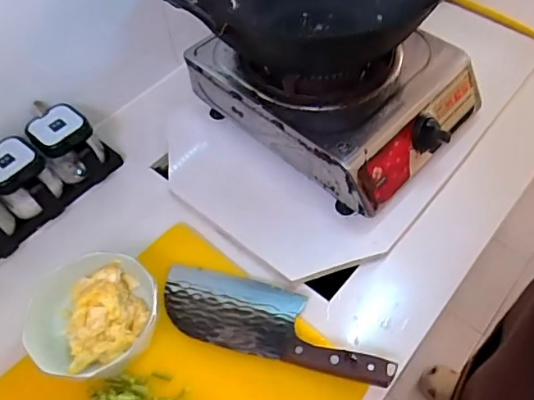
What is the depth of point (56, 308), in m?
0.562
